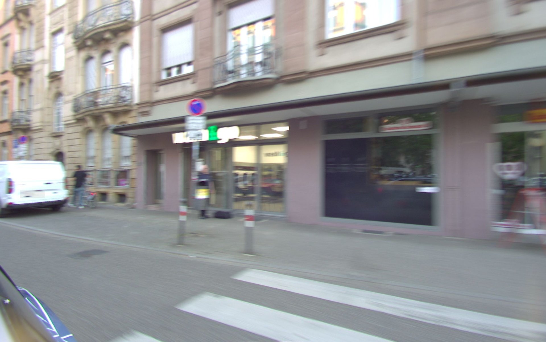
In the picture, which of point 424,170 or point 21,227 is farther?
point 424,170

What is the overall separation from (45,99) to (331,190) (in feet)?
57.6

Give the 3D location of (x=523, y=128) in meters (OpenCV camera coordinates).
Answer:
(5.58, -0.89, 6.21)

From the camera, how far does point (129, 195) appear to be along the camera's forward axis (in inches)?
476

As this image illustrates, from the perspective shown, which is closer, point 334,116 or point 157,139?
point 334,116

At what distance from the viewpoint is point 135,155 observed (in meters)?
12.0

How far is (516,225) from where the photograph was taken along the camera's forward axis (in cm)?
514

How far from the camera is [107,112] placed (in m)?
12.7

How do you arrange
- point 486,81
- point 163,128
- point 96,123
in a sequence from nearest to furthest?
point 486,81
point 163,128
point 96,123

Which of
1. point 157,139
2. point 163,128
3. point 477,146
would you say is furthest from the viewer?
point 157,139

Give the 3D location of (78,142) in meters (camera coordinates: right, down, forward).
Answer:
(-9.72, -1.38, 14.49)

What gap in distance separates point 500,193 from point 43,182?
539 inches

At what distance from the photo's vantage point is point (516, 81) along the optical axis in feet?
17.2

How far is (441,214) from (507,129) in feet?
7.78

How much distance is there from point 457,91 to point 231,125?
248 inches

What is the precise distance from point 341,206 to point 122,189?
976 centimetres

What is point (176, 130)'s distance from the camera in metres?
10.5

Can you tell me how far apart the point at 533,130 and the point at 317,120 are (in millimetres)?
4705

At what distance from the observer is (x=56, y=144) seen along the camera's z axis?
624 inches

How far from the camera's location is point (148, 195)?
11.8 meters

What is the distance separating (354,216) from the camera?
7351 mm

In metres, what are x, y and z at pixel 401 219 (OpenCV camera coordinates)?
(3.17, 1.15, 6.76)

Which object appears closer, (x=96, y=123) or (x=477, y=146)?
(x=477, y=146)
